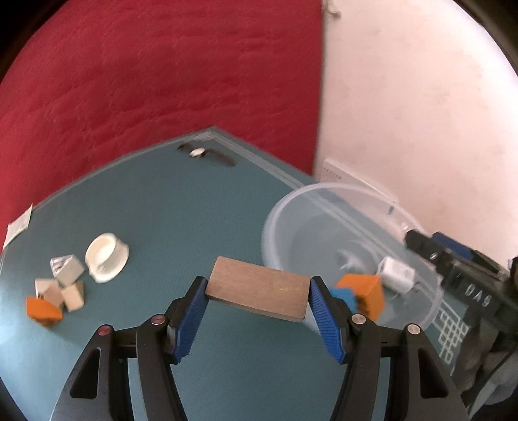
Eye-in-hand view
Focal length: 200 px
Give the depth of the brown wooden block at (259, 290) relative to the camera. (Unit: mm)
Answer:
Close to 106 millimetres.
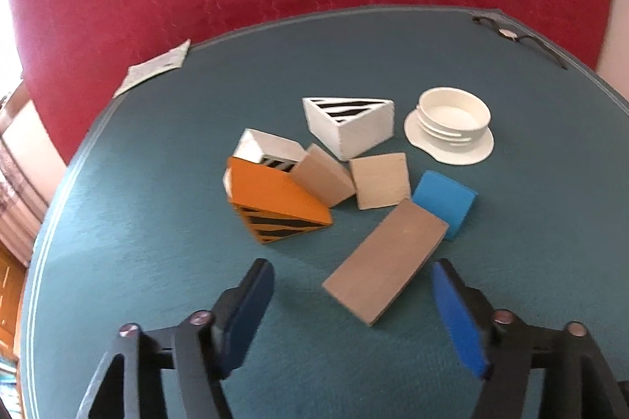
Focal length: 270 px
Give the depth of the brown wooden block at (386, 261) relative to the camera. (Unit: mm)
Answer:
Close to 115 millimetres.
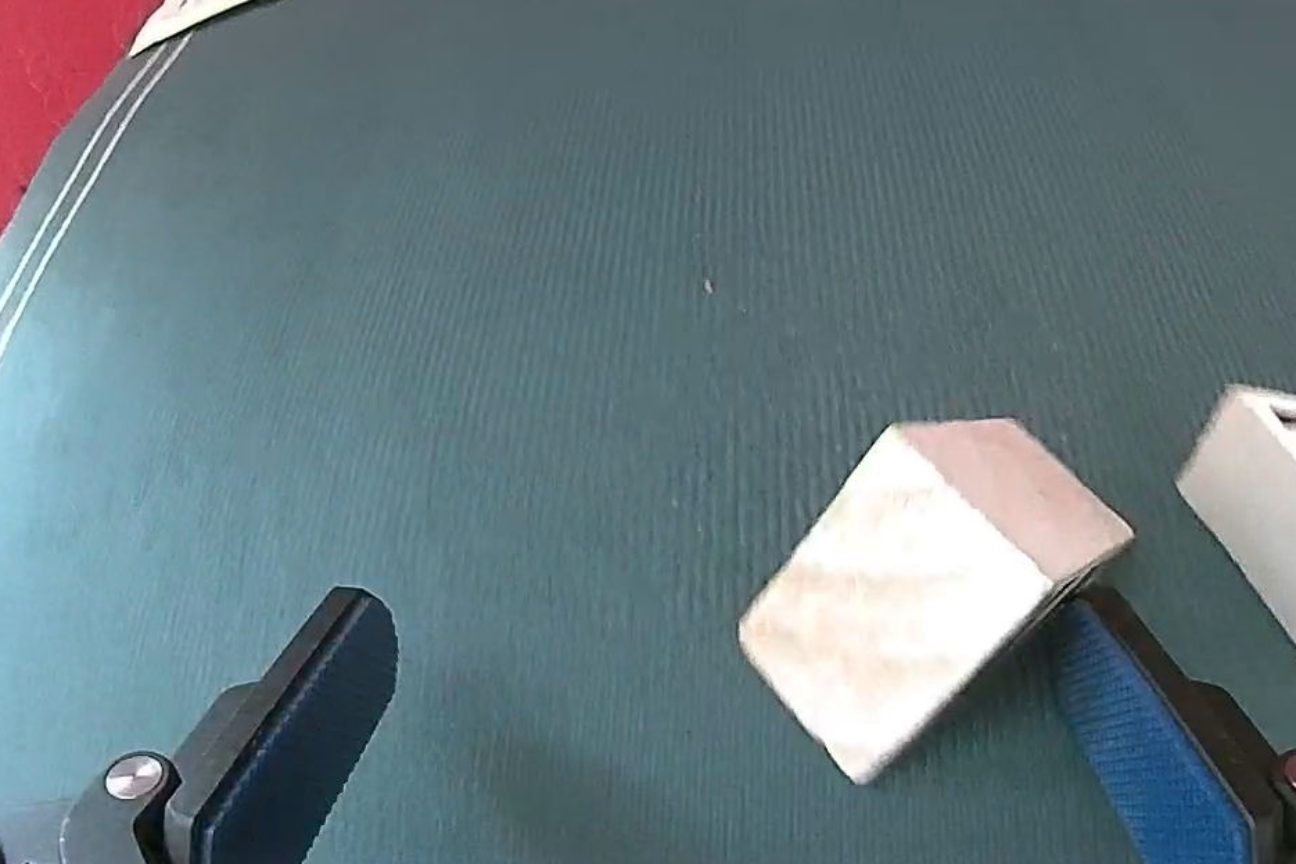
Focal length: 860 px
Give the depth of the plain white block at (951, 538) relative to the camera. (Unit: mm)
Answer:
Close to 101 millimetres.
